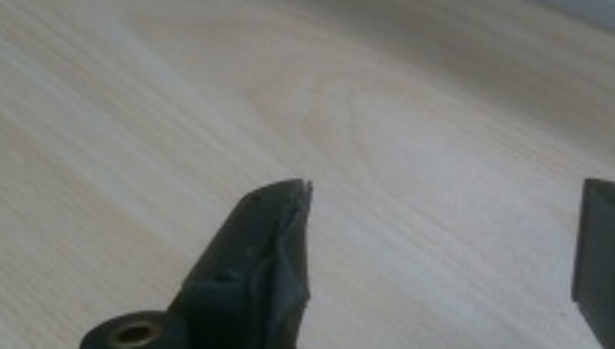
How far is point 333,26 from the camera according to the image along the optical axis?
200 mm

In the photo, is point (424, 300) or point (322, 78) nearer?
point (424, 300)

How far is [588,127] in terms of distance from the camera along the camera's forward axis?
16.3 cm

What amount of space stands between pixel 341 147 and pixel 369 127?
0.01 metres

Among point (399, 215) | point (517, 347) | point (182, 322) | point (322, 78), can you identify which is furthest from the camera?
point (322, 78)

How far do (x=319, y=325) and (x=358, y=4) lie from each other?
0.11m

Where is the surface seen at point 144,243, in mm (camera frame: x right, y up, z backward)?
(-47, -20, -184)

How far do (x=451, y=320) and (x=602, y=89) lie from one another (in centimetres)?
8.2

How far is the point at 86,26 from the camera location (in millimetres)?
225

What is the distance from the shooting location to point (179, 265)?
178 mm

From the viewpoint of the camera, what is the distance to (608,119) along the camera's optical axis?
16.3 cm

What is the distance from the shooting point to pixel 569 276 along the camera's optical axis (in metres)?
0.15

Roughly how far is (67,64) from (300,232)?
0.517 feet

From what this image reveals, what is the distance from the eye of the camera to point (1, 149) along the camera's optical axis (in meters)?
0.21

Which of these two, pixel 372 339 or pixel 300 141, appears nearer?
pixel 372 339

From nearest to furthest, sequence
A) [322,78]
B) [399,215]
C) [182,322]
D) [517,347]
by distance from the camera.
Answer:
[182,322] < [517,347] < [399,215] < [322,78]

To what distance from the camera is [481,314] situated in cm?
15.0

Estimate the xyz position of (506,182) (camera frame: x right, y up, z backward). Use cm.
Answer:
(5.6, -0.2, -16.3)

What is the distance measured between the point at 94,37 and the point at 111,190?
0.06 metres

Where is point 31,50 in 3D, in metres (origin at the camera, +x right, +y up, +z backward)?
(-0.096, 0.044, -0.227)

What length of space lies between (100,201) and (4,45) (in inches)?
3.14

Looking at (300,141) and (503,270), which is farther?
(300,141)

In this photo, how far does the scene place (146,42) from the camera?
0.22 metres
